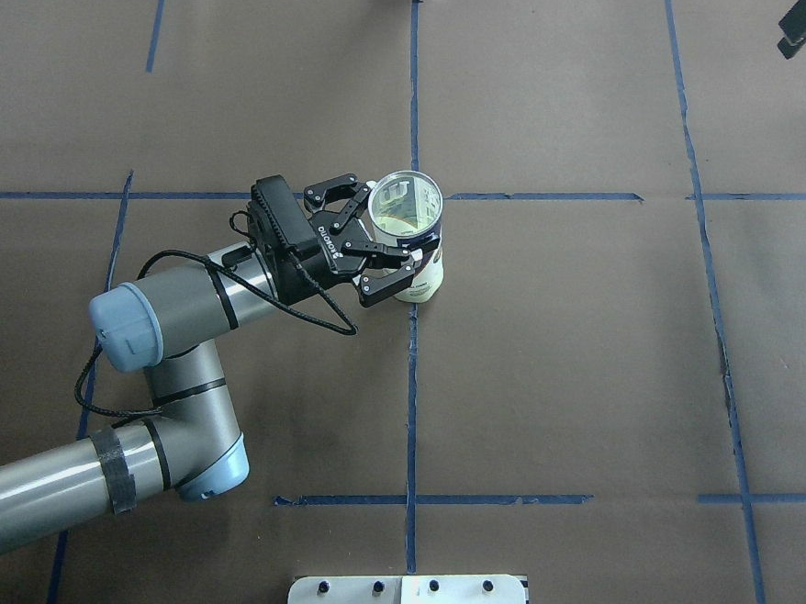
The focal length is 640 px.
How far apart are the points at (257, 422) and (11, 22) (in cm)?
74.5
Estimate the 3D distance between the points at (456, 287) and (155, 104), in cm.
52.1
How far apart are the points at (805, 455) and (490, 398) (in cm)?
38.9
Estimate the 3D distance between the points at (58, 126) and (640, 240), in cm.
84.7
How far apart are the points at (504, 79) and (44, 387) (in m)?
0.755
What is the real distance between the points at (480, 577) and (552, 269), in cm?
38.9
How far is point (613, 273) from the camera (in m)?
0.860
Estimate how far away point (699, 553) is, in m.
0.737
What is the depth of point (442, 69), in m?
0.977
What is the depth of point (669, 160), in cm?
92.4
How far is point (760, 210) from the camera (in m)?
0.895
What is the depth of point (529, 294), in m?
0.849
